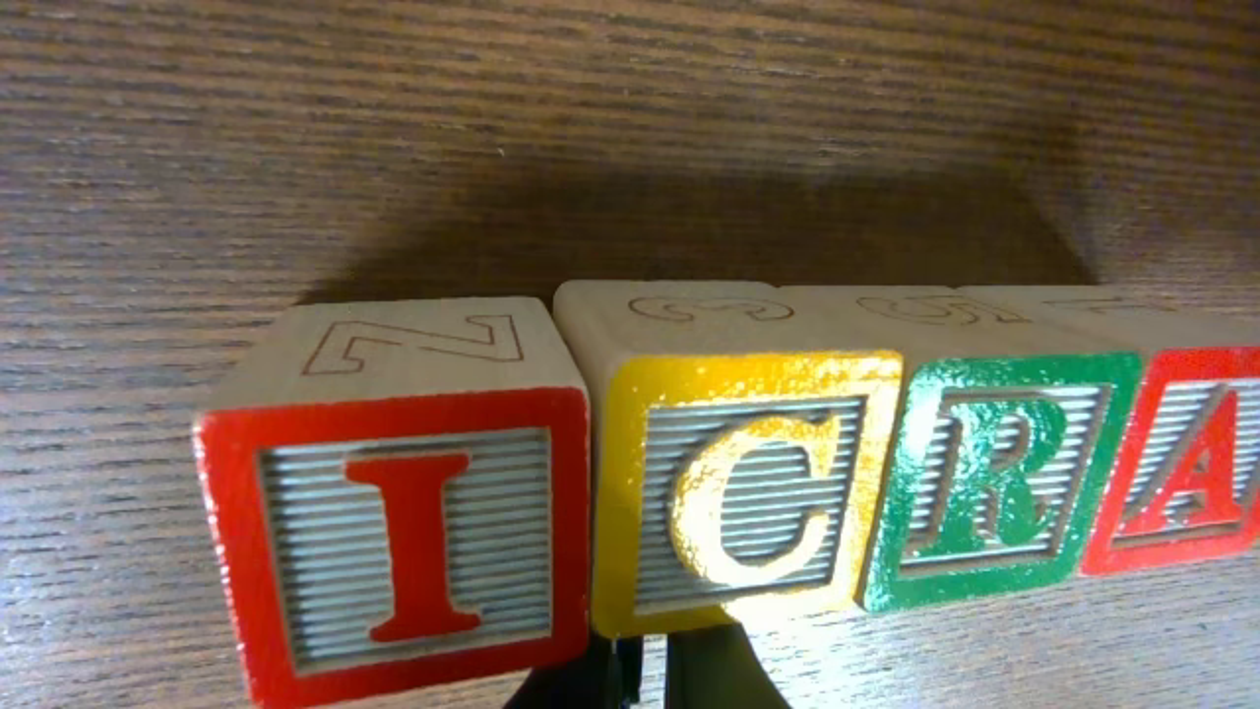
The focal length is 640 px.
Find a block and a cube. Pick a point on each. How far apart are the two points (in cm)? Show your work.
Block: pixel (390, 432), depth ~ 5.0 cm
Cube: pixel (1178, 513), depth ~ 8.1 cm
Gap in the image plane ~ 9.0 cm
Depth gap = 8.1 - 5.0 = 3.1 cm
Straight-line distance = sqrt(gap in the image plane**2 + depth gap**2) = sqrt(9.0**2 + 3.1**2) = 9.5 cm
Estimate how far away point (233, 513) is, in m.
0.05
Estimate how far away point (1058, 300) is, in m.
0.09
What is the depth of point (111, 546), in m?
0.08
